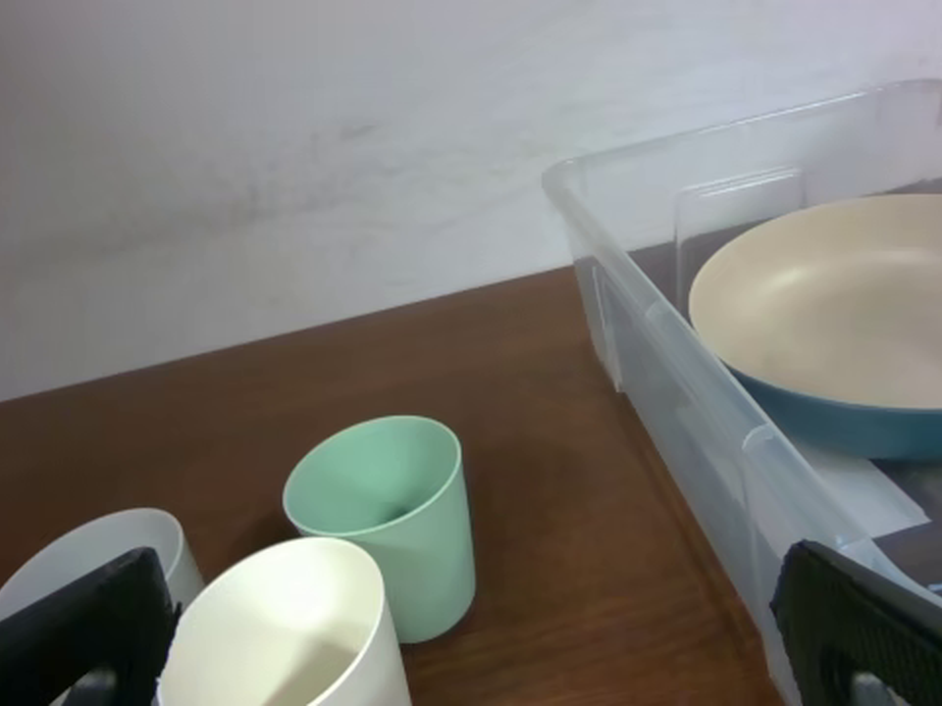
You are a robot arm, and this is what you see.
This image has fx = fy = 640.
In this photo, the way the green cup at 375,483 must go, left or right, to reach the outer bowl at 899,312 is right.
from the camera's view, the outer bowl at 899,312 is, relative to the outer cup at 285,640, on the right.
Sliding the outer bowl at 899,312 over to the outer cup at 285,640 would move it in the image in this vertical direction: down.
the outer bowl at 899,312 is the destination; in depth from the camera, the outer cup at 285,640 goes farther
